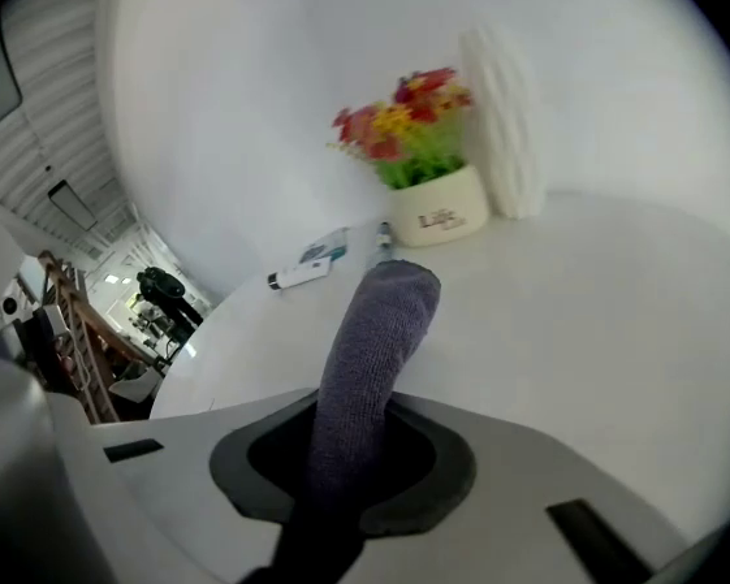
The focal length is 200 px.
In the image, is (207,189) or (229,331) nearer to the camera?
(229,331)

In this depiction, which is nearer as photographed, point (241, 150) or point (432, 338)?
point (432, 338)

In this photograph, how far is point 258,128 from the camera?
1.054 feet

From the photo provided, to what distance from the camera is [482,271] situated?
0.593 ft

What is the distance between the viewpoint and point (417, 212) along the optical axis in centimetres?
22.1

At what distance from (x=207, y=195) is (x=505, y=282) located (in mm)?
938

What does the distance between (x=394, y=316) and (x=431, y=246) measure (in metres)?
0.173

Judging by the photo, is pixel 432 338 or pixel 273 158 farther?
pixel 273 158

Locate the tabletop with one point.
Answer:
(605, 342)

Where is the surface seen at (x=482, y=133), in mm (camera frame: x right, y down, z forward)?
(125, -165, 159)

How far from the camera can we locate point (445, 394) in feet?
0.395

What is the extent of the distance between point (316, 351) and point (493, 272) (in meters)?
0.195

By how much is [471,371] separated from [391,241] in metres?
0.204

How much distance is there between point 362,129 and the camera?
15.8 cm

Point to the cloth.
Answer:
(372,342)

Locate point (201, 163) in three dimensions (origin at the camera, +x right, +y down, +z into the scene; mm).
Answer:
(-548, -448, 470)

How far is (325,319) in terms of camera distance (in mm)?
235

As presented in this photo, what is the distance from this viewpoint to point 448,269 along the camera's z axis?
20.2 cm

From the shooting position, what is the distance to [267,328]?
28.3 cm
